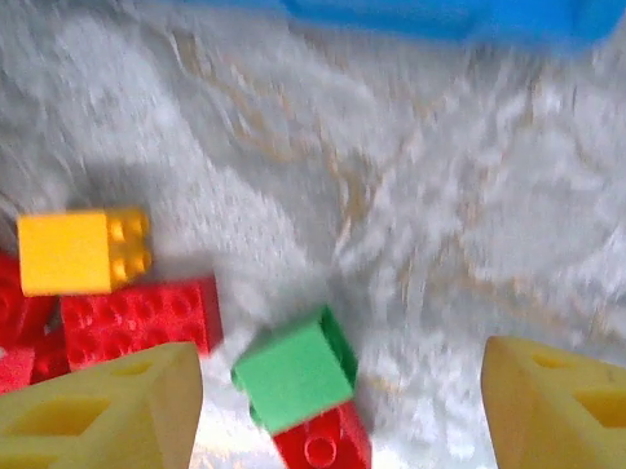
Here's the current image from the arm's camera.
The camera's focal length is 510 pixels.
Which direction, left or right, do you sweep the orange-yellow brick seen at (92, 251) to get it closer to the gripper, as the camera sees it?
Right.
Suppose a hand presses on the camera-view right side of the orange-yellow brick seen at (92, 251) and shoves it sideways; will the orange-yellow brick seen at (92, 251) go toward the gripper or away from the gripper?
Away from the gripper.
